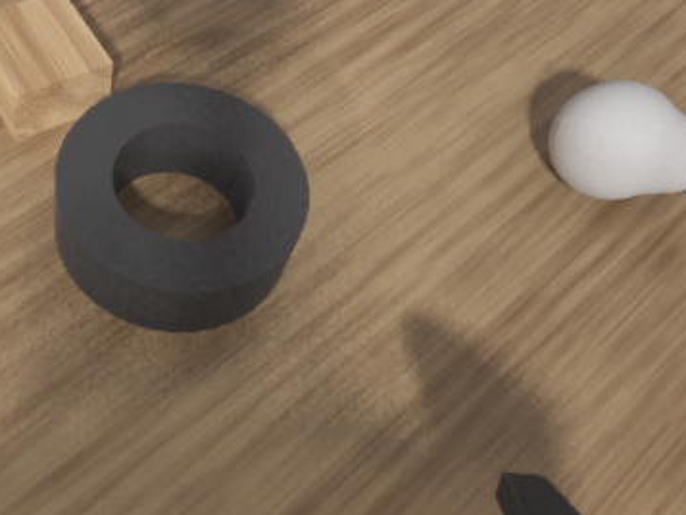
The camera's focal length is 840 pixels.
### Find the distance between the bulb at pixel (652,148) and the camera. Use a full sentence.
The bulb at pixel (652,148) has a depth from the camera of 21.9 cm.

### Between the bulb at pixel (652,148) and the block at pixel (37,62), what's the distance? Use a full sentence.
The segment joining the bulb at pixel (652,148) and the block at pixel (37,62) has a length of 14.8 cm.

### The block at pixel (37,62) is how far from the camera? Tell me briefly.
The depth of the block at pixel (37,62) is 19.2 cm.

